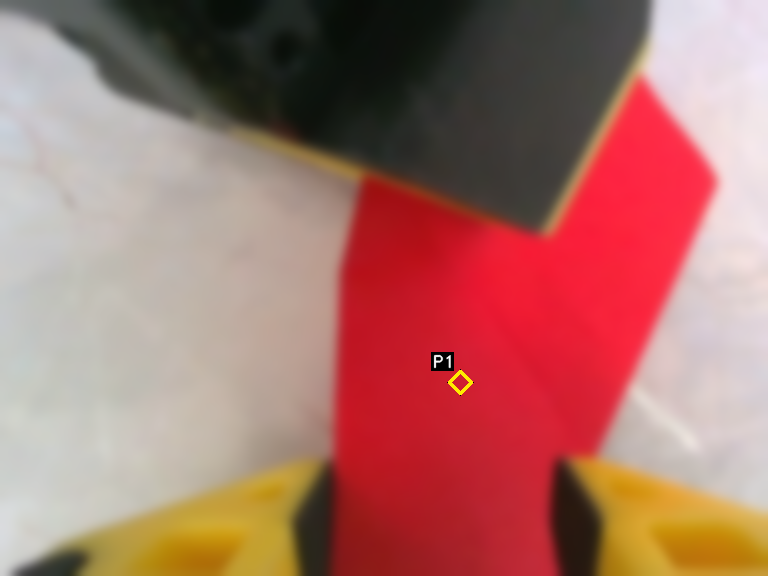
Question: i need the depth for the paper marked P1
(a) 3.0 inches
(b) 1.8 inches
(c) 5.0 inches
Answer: (c) 5.0 inches

